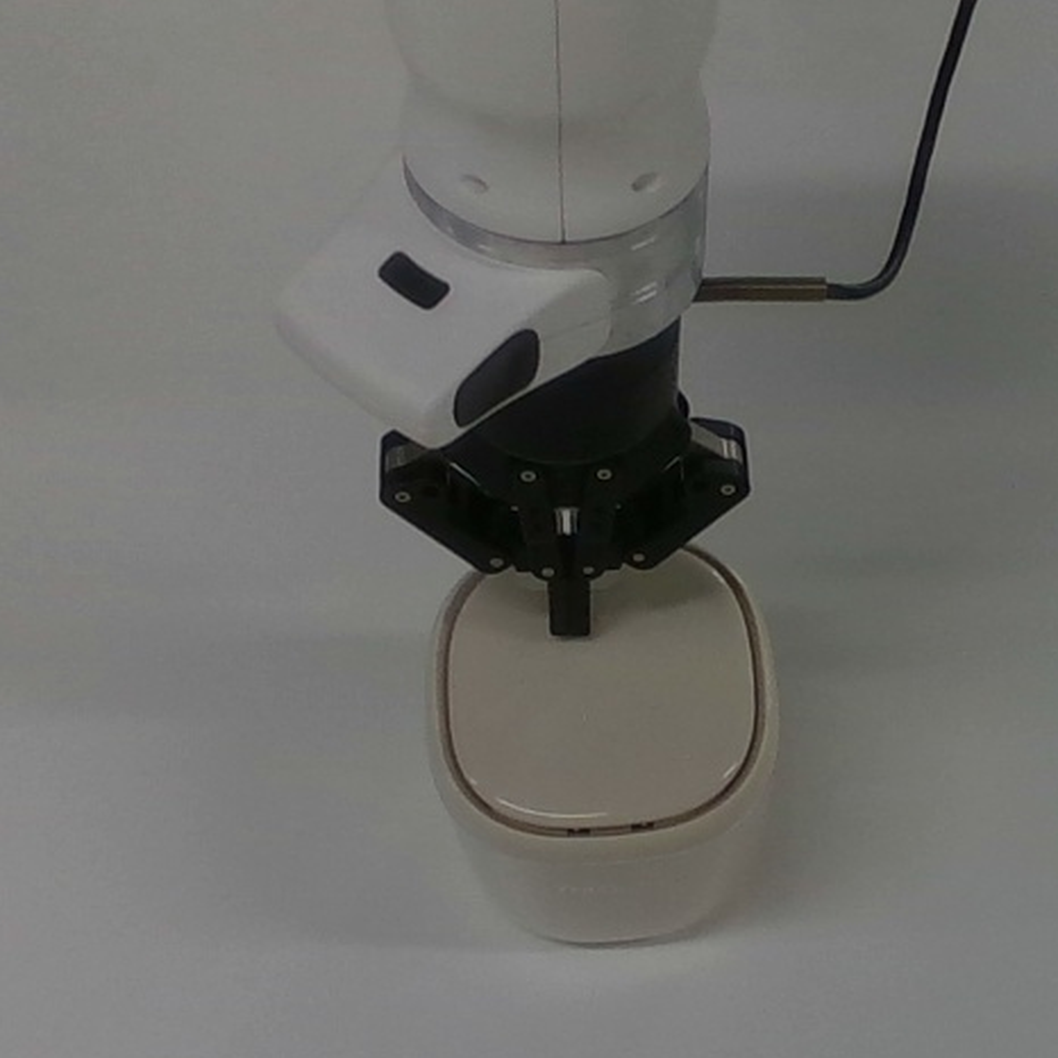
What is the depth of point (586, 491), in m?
0.69
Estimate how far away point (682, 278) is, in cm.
59.2
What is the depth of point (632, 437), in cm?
63.9
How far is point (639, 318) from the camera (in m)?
0.59
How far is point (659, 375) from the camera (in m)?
0.63
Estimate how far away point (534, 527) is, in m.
0.69
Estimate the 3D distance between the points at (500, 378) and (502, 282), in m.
0.03
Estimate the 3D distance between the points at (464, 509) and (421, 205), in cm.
15.3
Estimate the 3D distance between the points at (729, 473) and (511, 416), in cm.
9.6
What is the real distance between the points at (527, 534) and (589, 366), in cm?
10.4
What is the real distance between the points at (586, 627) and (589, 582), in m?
0.02
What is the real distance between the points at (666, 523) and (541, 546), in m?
0.04
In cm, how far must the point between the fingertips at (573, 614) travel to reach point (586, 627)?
1.3
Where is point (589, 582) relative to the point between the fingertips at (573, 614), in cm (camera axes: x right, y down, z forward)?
0.8, -1.1, -2.8
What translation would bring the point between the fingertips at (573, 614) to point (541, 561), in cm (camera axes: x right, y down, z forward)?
-0.7, -1.8, -4.8
